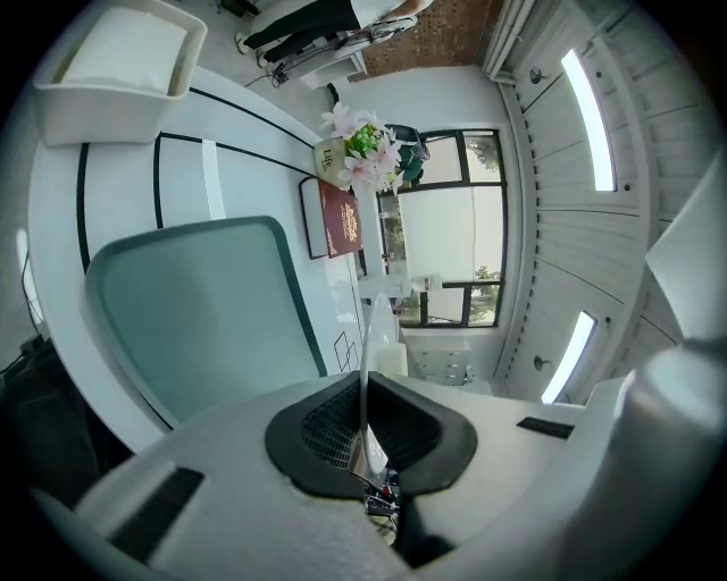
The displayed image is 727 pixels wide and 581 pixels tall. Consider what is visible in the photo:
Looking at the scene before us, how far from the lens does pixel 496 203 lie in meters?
2.288

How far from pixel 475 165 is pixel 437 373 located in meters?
3.733

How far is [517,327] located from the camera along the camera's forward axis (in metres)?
2.494

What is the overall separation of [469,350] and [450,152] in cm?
331.9

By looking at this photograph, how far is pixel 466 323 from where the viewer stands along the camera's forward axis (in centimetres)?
316.7

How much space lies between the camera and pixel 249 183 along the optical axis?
19.5cm

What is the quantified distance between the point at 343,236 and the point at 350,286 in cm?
18.8

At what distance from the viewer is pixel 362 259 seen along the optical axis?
2970mm

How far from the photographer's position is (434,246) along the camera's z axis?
2.861 metres

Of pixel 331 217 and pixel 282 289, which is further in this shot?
pixel 331 217

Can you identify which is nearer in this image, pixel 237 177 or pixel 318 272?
pixel 237 177

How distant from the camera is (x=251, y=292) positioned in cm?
20.5

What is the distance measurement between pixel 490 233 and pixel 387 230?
5.963 feet

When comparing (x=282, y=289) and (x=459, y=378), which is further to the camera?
(x=459, y=378)

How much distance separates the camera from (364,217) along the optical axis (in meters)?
2.702

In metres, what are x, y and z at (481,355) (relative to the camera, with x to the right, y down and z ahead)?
(2.441, 1.406, 3.015)

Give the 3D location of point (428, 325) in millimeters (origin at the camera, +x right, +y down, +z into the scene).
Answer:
(1366, 773, 3406)

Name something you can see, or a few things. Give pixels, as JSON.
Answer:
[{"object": "food", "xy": [393, 361]}]
